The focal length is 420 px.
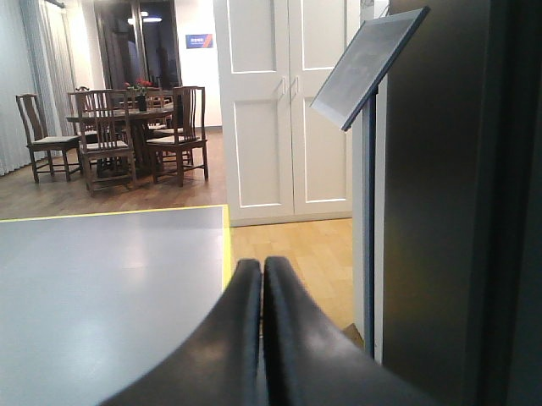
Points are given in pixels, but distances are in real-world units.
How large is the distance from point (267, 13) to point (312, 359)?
255.7 centimetres

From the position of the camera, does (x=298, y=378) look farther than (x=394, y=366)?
No

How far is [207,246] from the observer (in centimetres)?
248.8

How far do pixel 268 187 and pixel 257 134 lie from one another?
0.357m

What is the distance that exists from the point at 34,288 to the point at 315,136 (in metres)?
1.805

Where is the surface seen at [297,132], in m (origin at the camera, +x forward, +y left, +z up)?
(2.617, -0.242, 0.337)

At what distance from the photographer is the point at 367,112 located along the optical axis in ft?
2.697

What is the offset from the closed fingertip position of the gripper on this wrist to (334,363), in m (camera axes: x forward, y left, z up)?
(-0.052, -0.012, 0.001)

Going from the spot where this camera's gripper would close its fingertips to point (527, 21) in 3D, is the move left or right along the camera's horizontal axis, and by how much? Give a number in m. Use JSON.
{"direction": "right", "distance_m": 0.187}

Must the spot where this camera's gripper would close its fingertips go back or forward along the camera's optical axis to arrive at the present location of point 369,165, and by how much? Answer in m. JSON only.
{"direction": "forward", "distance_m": 0.721}

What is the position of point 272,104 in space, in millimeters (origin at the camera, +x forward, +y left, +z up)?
(2555, -79, 501)

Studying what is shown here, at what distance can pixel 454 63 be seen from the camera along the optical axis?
0.744 m

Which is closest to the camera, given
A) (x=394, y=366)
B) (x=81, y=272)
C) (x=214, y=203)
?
(x=394, y=366)

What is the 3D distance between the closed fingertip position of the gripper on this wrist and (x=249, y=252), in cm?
229.2

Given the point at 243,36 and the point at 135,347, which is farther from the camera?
the point at 243,36

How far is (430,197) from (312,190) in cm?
186.7

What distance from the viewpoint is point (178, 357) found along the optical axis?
0.232 feet

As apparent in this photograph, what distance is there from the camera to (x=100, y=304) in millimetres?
2000

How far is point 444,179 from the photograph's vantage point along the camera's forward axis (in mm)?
799

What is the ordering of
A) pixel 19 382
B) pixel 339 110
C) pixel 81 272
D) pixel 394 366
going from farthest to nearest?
pixel 81 272 > pixel 19 382 > pixel 394 366 > pixel 339 110

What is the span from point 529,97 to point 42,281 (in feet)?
8.124

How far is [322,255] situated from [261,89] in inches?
41.43

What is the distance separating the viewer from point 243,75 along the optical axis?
2.490 m

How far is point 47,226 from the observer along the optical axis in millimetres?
3080

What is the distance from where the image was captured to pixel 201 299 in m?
1.955

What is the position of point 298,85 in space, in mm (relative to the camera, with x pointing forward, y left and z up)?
(2531, -239, 614)

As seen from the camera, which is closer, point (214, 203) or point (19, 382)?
point (19, 382)
